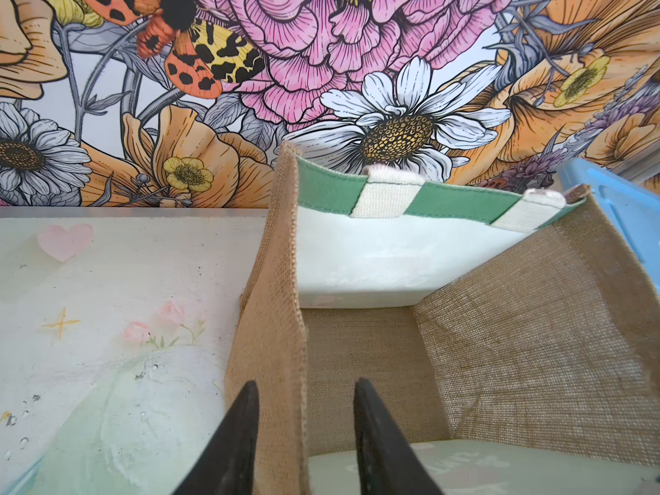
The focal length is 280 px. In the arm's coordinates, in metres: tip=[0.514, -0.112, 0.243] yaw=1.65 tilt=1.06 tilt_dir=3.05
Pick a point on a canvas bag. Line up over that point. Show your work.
Canvas bag: at (522, 321)
Going straight down, the gripper lands at: (246, 417)
Offset right in the image ≈ 0.232 m
Offset up in the image ≈ 0.069 m
Image right, in the arm's axes = (cos(yaw), sin(yaw)) = (cos(1.65), sin(1.65)) = (-0.079, 0.997)
Image up, in the arm's axes = (-sin(yaw), cos(yaw)) = (-0.997, -0.079)
Move = offset right × image right + offset up × image up = 0.232 × (-0.079, 0.997) + 0.069 × (-0.997, -0.079) = (-0.087, 0.226) m
New position = tip + move = (0.514, -0.112) + (-0.087, 0.226) = (0.427, 0.114) m
Length of the move = √((-0.087)² + 0.226²) = 0.242 m
Lined up already (within 0.02 m)? 0.242 ≥ 0.02, so no
